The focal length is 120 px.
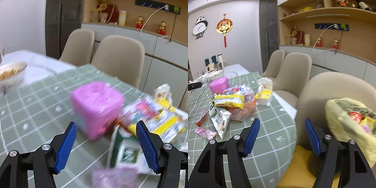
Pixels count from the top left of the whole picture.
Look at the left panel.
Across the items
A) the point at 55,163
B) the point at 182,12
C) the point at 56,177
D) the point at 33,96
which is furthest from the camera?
the point at 182,12

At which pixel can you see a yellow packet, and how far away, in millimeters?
(160, 124), 183 millimeters

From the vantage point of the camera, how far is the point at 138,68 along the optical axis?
0.783 m

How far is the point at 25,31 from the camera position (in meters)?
1.398

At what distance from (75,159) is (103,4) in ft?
4.909

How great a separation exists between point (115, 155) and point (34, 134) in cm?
17.5

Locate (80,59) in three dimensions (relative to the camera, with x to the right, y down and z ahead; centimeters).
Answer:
(-13.5, -34.2, 114.0)

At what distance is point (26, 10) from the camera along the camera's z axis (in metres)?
1.223

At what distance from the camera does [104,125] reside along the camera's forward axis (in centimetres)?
20.3

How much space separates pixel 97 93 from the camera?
20.4 centimetres

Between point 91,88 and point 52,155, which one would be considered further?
point 91,88

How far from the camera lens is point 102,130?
0.684 ft

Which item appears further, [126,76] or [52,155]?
[126,76]

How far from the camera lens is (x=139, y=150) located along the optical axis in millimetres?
166

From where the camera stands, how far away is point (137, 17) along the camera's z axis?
1.013 metres

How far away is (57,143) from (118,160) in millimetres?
126

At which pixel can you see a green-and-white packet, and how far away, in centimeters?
[126,151], 16.9 centimeters

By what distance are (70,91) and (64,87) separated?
1.22 inches

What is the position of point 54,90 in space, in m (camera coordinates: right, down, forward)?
(-0.129, -0.012, 0.370)

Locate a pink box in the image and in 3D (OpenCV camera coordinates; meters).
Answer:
(97,107), at (0.005, 0.020, 0.181)
